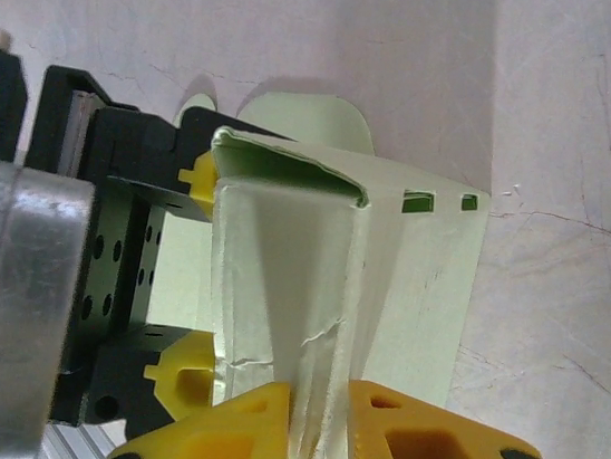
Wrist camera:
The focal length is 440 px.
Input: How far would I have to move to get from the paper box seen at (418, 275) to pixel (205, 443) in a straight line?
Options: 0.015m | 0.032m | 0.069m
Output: 0.069m
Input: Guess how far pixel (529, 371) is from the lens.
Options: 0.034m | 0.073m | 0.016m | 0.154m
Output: 0.154m
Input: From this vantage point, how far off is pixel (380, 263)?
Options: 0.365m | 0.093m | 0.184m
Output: 0.093m
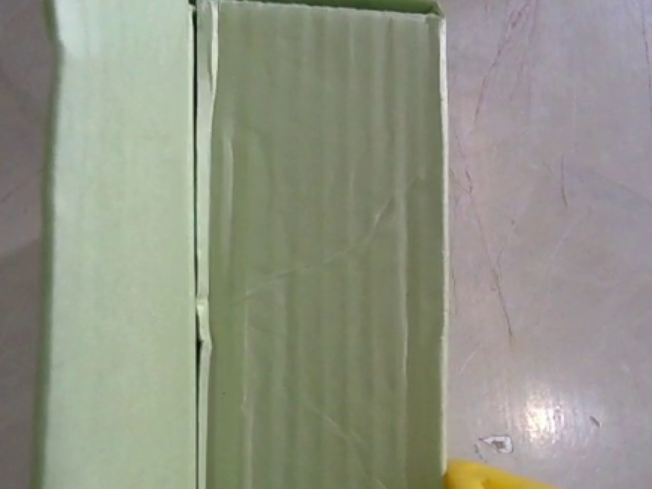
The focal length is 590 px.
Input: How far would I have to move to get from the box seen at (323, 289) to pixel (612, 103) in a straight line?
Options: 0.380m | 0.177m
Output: 0.177m
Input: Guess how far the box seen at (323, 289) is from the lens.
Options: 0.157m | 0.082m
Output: 0.082m
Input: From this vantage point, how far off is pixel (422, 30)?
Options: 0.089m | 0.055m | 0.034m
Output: 0.089m
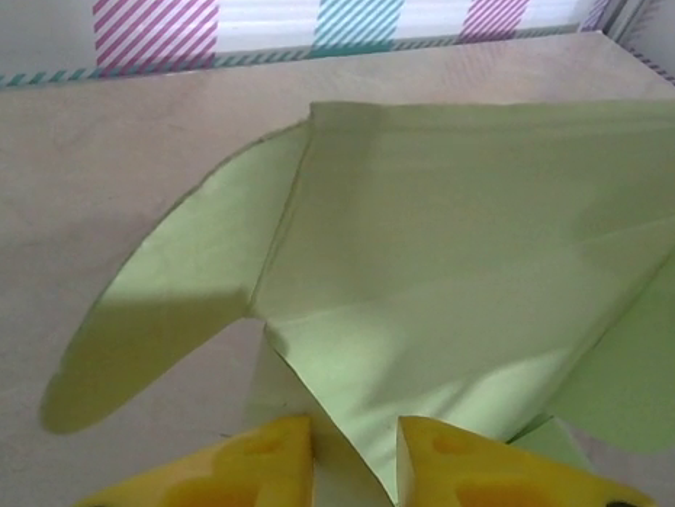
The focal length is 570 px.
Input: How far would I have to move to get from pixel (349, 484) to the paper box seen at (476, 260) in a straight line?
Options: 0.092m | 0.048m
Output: 0.048m
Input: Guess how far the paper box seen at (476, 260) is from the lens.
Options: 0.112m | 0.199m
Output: 0.112m
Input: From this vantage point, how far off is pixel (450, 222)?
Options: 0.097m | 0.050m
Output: 0.097m
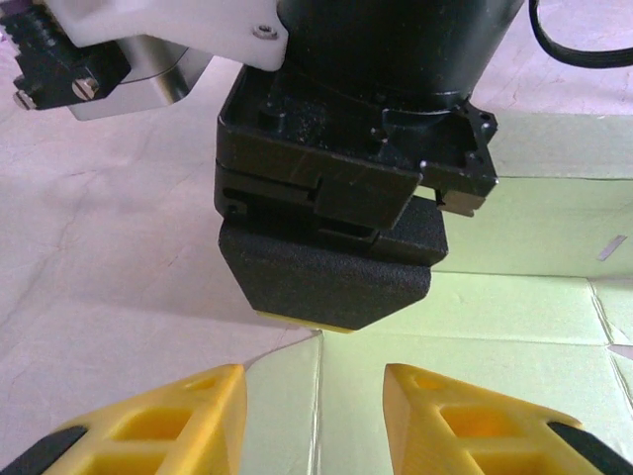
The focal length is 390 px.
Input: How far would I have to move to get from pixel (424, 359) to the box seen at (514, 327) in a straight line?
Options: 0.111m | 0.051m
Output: 0.051m
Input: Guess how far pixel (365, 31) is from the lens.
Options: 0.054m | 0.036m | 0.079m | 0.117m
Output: 0.079m
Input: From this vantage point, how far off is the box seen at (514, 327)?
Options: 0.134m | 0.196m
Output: 0.196m
